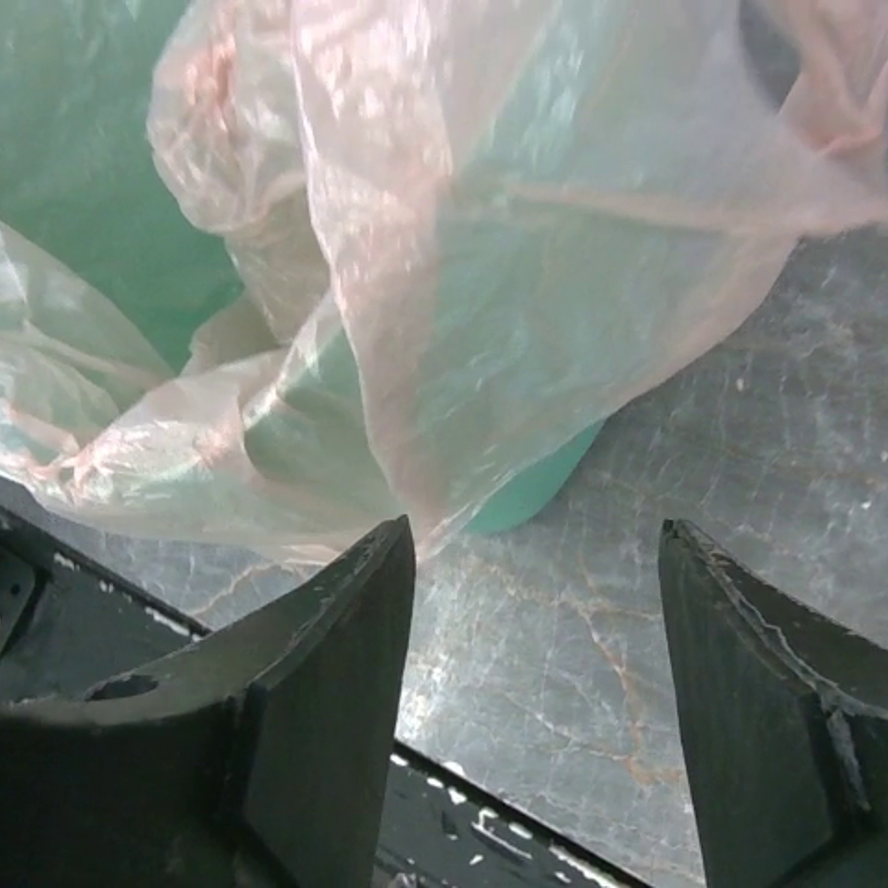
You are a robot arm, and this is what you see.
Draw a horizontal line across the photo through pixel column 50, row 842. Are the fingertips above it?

Yes.

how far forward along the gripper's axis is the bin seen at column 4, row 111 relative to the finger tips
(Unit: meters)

0.156 meters along the approach axis.

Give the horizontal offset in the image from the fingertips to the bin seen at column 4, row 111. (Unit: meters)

Maybe 0.167 meters left.

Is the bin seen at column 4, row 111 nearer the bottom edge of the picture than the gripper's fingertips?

No.

